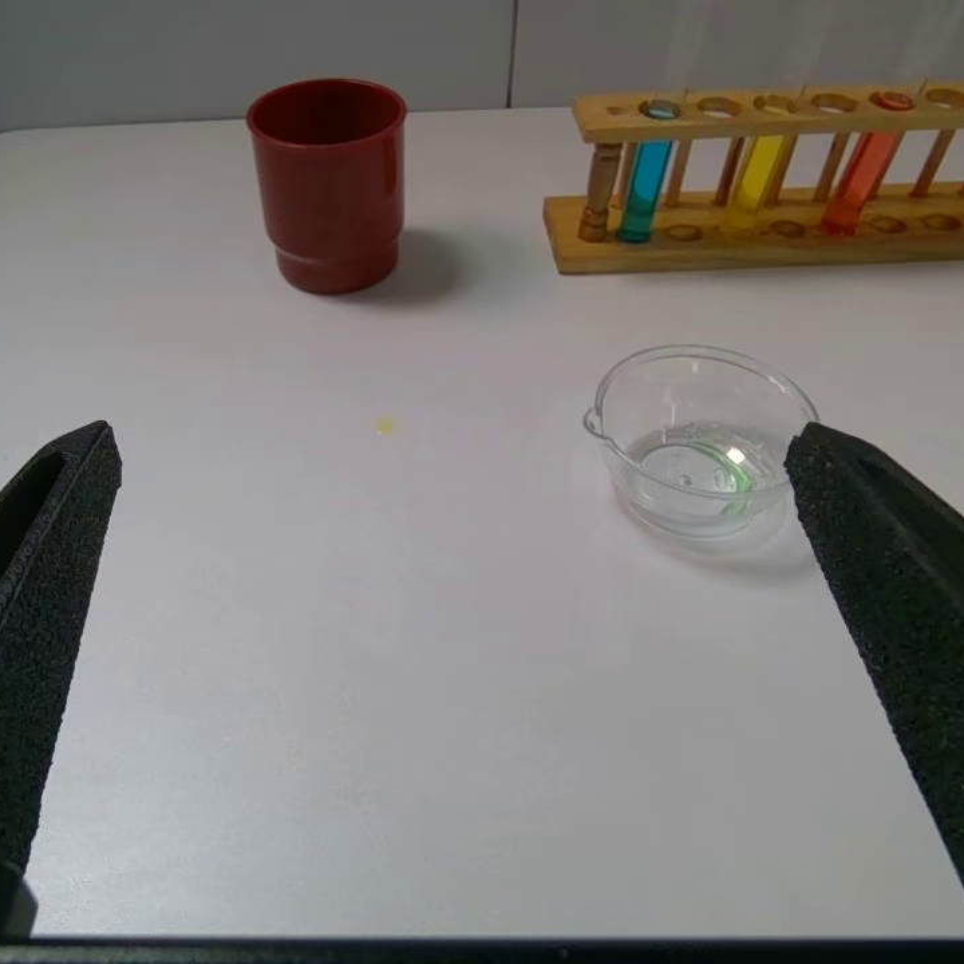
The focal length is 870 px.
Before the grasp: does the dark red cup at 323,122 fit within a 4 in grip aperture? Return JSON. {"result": true}
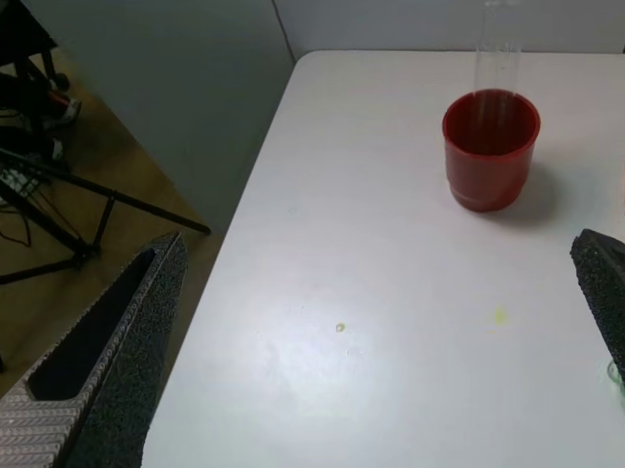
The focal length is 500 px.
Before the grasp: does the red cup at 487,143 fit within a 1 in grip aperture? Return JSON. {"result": false}
